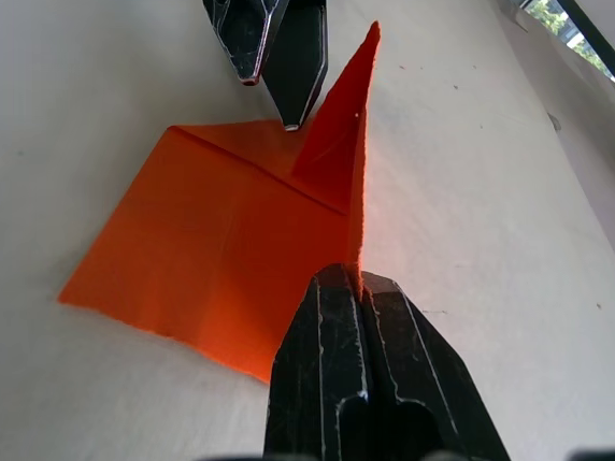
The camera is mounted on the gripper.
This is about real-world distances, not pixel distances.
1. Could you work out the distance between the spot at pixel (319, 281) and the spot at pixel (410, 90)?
20.8 cm
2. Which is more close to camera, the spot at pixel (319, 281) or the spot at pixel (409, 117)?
the spot at pixel (319, 281)
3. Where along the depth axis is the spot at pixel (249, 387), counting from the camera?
11.8 cm
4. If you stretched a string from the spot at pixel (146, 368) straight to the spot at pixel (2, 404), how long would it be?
3.0 cm
